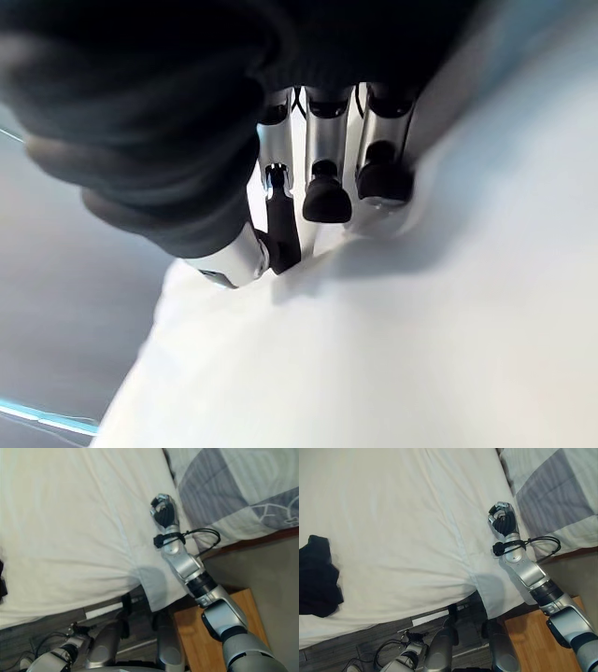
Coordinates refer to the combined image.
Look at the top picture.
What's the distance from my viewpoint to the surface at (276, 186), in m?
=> The depth is 0.130 meters.
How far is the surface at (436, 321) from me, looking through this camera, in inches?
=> 3.3 inches, roughly.
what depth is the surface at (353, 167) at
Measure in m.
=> It's 0.162 meters away.
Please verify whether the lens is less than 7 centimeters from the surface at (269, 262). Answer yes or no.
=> No.
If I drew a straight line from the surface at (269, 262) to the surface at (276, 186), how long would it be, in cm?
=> ~3.6 centimeters
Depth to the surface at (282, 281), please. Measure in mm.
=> It's about 153 millimeters away.
